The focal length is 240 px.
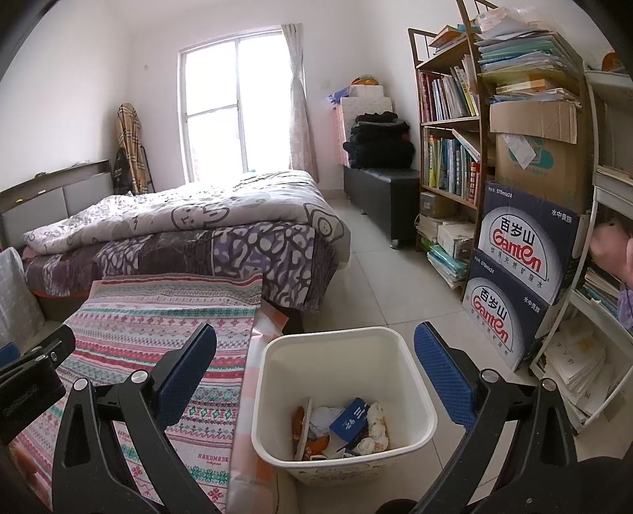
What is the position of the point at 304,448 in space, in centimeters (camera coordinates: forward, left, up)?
(36.5, 2.3, -36.6)

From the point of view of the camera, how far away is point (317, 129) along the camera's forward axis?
2.27 meters

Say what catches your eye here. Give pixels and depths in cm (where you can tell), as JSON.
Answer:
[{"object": "white plastic bin", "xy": [396, 356], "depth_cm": 36.0}, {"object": "black bench", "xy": [380, 186], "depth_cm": 128.1}, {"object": "bright window", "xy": [234, 106]}, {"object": "crowded bookshelf", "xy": [446, 131], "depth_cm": 86.6}]

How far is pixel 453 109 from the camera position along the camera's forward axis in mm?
678

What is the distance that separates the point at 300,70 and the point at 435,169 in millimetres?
1965

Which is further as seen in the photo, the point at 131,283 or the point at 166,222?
the point at 166,222

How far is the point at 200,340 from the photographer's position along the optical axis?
3.49 inches

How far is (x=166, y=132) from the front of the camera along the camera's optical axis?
7.089 ft

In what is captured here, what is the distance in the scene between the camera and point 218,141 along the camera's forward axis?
2.36 metres

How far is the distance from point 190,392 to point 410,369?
314 mm

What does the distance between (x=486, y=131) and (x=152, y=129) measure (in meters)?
3.14

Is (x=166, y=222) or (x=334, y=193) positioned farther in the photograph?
(x=334, y=193)

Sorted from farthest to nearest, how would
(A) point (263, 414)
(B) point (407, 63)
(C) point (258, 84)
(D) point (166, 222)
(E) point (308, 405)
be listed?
(C) point (258, 84) > (B) point (407, 63) > (D) point (166, 222) > (E) point (308, 405) > (A) point (263, 414)

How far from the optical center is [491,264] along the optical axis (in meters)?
0.61

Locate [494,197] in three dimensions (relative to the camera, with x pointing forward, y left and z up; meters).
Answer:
(0.575, -0.536, 0.186)

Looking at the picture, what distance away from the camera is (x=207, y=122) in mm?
2240

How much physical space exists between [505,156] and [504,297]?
1.365 ft

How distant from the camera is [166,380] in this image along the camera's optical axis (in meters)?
0.06
